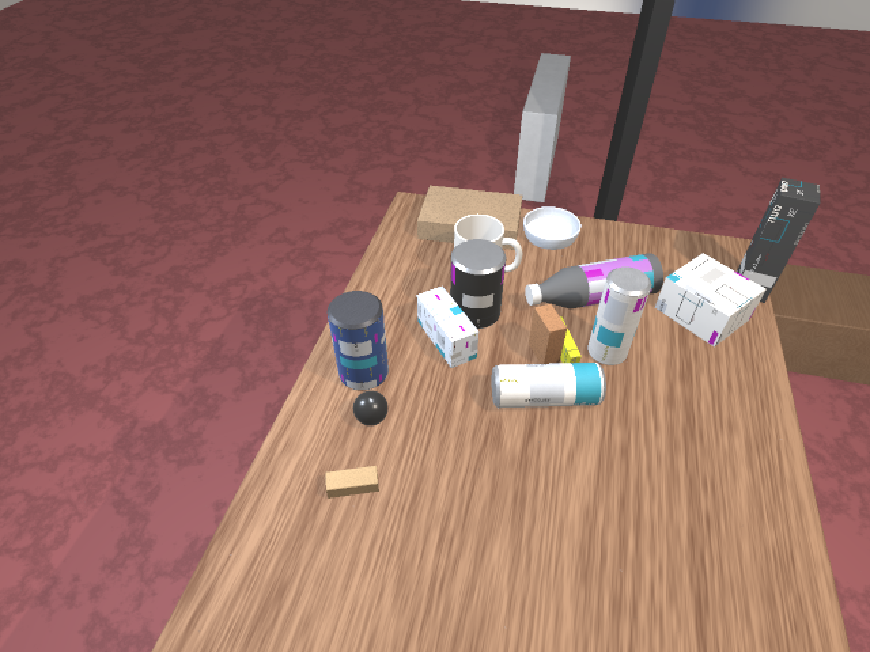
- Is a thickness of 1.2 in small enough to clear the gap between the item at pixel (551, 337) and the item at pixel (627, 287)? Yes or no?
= yes
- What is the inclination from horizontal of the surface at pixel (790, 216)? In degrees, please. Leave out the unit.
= 90
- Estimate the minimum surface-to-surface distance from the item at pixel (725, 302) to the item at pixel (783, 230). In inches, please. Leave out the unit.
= 1.1
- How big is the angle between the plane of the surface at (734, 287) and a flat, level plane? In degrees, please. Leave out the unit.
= 0
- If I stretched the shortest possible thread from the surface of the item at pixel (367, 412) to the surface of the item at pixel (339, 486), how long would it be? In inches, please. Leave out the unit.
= 2.2
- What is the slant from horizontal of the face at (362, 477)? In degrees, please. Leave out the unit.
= 1
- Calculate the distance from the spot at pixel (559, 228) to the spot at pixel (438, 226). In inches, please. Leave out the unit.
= 8.2
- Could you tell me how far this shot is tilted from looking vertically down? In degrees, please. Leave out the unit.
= 44
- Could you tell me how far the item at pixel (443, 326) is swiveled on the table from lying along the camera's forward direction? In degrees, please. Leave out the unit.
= 27
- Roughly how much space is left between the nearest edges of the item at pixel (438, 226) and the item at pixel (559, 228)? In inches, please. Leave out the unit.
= 0.3
